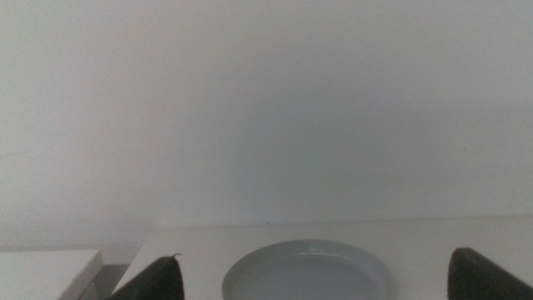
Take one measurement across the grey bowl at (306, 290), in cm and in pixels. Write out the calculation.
True size ≈ 18.0 cm
Opposite edges: (222, 292), (393, 292)
Size in pixels = 393 − 222 = 171 px
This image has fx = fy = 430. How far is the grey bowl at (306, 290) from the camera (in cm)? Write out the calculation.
Distance from the camera = focal length × true size / size in pixels = 430 × 18.0 / 171 = 45.3 cm
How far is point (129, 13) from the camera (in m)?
0.55
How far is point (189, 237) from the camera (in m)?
0.62
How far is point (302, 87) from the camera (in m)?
0.59
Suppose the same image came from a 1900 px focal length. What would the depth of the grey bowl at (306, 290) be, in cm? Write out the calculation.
Distance from the camera = focal length × true size / size in pixels = 1900 × 18.0 / 171 = 200.0 cm
